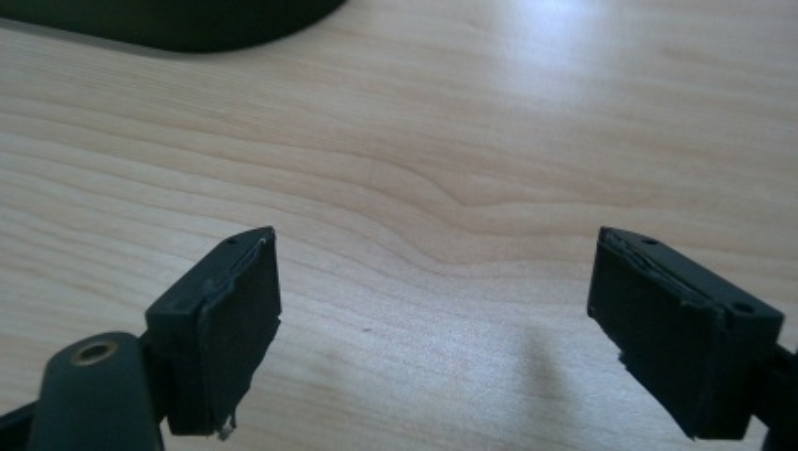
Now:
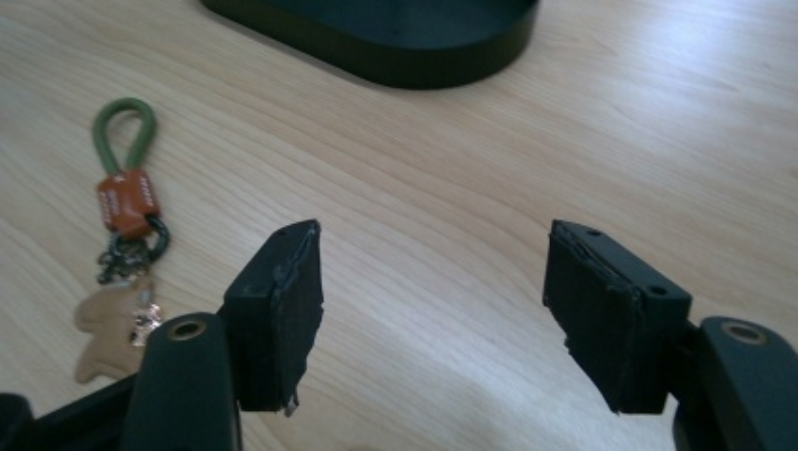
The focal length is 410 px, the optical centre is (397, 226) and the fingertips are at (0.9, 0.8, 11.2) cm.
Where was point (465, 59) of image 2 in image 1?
[298, 2]
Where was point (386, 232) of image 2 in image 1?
[212, 225]
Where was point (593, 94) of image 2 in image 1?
[444, 14]
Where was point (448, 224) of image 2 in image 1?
[292, 196]
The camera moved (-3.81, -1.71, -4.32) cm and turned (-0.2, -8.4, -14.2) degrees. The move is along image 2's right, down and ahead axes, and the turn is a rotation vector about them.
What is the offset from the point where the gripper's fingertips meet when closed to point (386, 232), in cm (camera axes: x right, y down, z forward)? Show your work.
In image 1: (212, 225)
Lens distortion: small
Without the rotation = (212, 225) rotated by (0.2, 8.4, 14.2) degrees = (285, 188)
Parallax in x = 285 - 386 = -101 px
Pixels from centre = 285 - 397 = -112 px
Depth = (focal length · move right - pixels from centre · move ahead) / parallax = (410 · (-3.81) - (-112) · (-4.32)) / (-101) = (-1562.1 - 483.84) / (-101) = -2045.94 / (-101) = 20.3 cm
Right of the camera = (x - centre x) · depth / focal length = (386 - 397) · 20.3 / 410 = -0.5 cm
Down from the camera = (y - centre y) · depth / focal length = (232 - 226) · 20.3 / 410 = 0.3 cm
From the fingertips = (right, down, depth) - fingertips = (-0.5, 0.3, 20.3) - (0.9, 0.8, 11.2) = (-1.4, -0.5, 9.1) cm
Between the fingers? no
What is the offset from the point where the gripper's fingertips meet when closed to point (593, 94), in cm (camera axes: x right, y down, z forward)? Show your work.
In image 1: (444, 14)
Lens distortion: small
Without the rotation = (444, 14) rotated by (0.2, 8.4, 14.2) degrees = (560, 30)
Parallax in y = 30 - 94 = -64 px
Pixels from centre = 30 - 226 = -196 px
Depth = (focal length · move down - pixels from centre · move ahead) / parallax = (410 · (-1.71) - (-196) · (-4.32)) / (-64) = (-701.1 - 846.72) / (-64) = -1547.82 / (-64) = 24.2 cm
Right of the camera ≈ 11.7 cm
Down from the camera ≈ -7.9 cm
From the fingertips = (right, down, depth) - fingertips = (11.7, -7.9, 24.2) - (0.9, 0.8, 11.2) = (10.8, -8.7, 13.0) cm
Between the fingers? no
